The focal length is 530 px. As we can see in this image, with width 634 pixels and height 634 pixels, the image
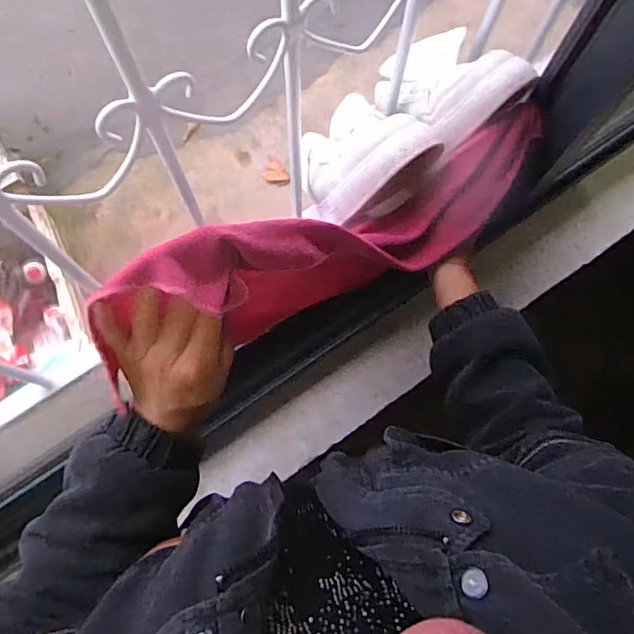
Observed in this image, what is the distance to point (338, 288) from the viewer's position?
50.8cm

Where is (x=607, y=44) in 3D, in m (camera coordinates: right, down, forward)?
(0.240, -0.226, 0.437)

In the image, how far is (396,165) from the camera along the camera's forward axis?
1.528ft

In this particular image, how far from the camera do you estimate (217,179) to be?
1777 millimetres

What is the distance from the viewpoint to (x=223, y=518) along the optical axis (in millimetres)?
371

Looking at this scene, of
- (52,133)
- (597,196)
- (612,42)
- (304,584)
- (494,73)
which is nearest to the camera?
(304,584)

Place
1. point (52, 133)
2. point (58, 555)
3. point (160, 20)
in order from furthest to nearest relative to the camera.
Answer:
point (160, 20) > point (52, 133) > point (58, 555)

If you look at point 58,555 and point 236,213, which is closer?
point 58,555

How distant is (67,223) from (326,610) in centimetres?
159.9

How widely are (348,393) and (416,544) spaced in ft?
1.270

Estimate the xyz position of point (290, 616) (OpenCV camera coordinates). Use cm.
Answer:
(-1.5, 16.5, 29.1)

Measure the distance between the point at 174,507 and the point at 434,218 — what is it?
356mm

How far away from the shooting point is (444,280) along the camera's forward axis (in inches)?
21.21

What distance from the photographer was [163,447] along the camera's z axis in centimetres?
40.7

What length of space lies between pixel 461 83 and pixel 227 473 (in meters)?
0.490

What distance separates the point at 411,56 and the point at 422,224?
8.73 inches

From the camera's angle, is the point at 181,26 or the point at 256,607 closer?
the point at 256,607

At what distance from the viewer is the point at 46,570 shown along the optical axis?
0.384m

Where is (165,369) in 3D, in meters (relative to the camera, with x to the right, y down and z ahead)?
(-0.105, 0.036, 0.366)

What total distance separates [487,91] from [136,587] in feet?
1.606

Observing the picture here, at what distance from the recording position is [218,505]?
0.398m

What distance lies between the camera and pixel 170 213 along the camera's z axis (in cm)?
168.0
